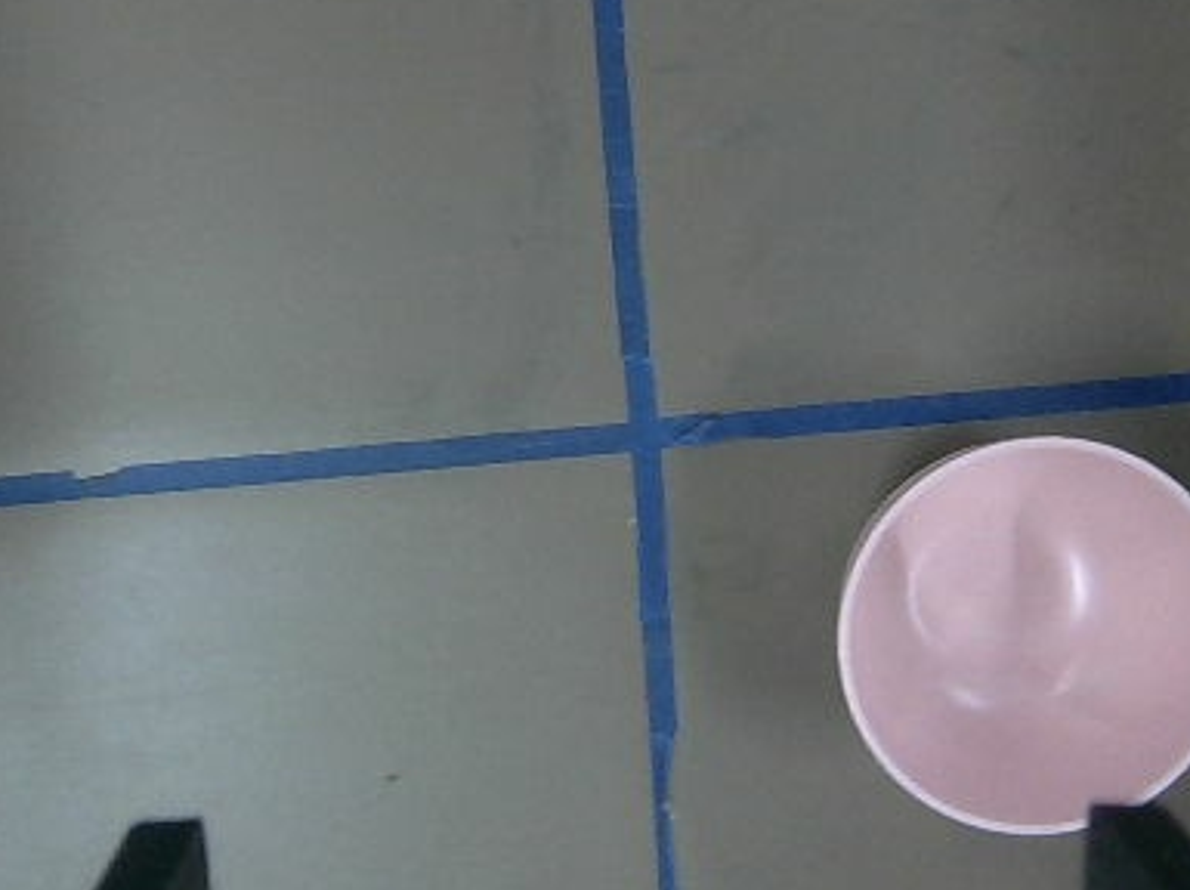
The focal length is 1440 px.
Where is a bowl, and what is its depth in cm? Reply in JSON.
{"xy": [1043, 619], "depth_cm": 47.6}
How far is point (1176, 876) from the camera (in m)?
0.13
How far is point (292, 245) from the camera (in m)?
0.47
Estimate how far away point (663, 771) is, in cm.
48.3
